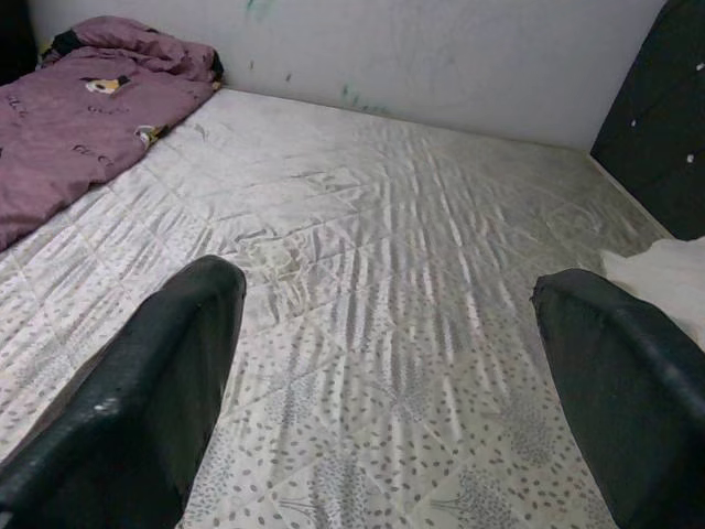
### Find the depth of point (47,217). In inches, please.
29.4 in.

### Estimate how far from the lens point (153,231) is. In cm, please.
Roughly 76.9 cm from the viewpoint.

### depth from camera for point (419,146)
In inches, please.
About 51.5 in from the camera.

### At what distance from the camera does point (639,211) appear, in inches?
Looks like 46.6 in.

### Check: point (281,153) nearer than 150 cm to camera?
Yep.

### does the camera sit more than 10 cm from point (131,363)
Nope.

